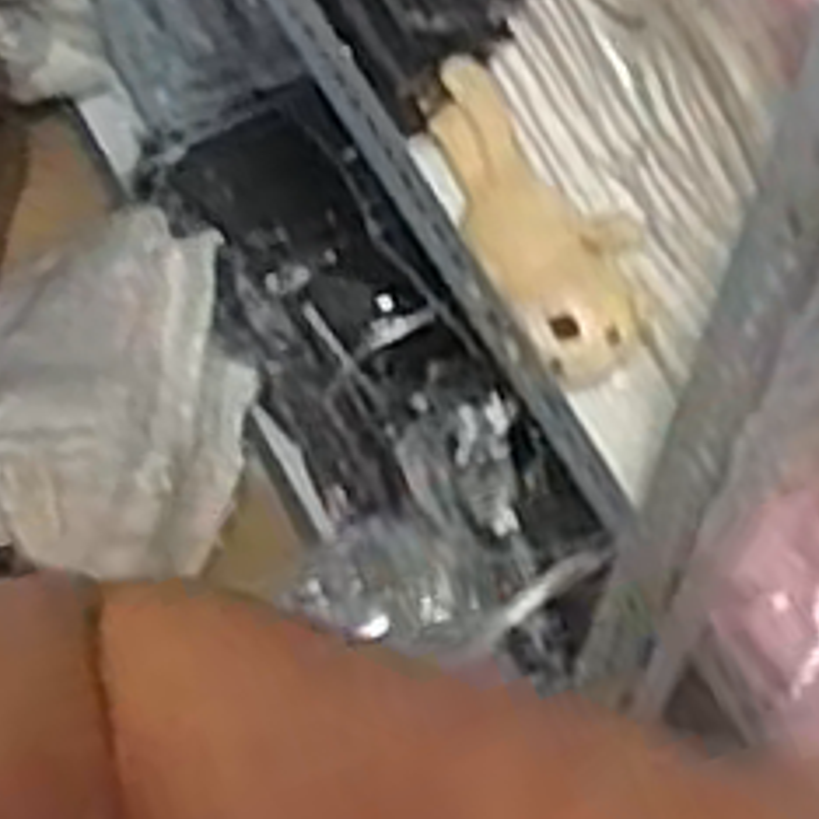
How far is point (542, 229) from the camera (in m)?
1.002
